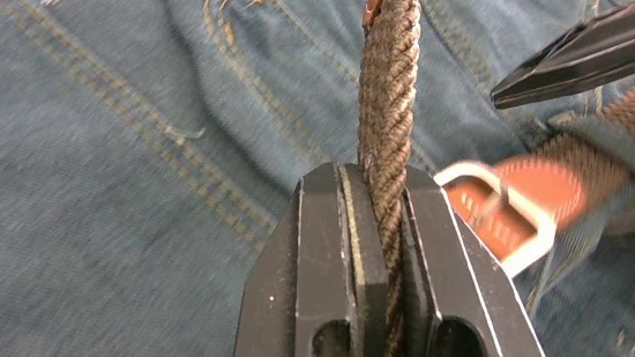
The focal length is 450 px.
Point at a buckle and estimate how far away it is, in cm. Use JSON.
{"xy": [514, 225], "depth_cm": 15.0}
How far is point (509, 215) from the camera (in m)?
0.152
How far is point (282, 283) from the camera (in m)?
0.061
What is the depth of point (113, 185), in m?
0.148
